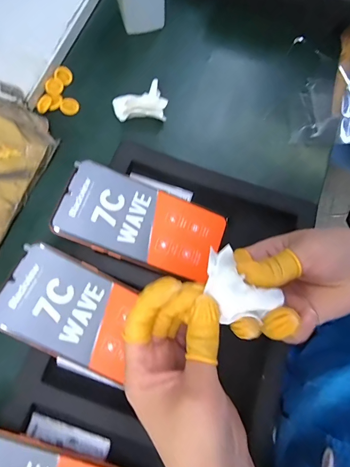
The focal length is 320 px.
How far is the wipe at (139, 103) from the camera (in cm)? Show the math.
Edges: (112, 101), (168, 100)
Physical span ≈ 6.5 cm
Span in the image = √((168 − 112)² + (101 − 100)²) = 56 px
Distance from the camera = focal length × physical span ÷ span in the image = 320 × 6.5 ÷ 56 = 37.1 cm
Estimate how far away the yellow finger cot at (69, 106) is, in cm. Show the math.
Edges: (59, 106), (80, 106)
Physical span ≈ 2.4 cm
Span in the image = 80 − 59 = 21 px
Distance from the camera = focal length × physical span ÷ span in the image = 320 × 2.4 ÷ 21 = 36.6 cm
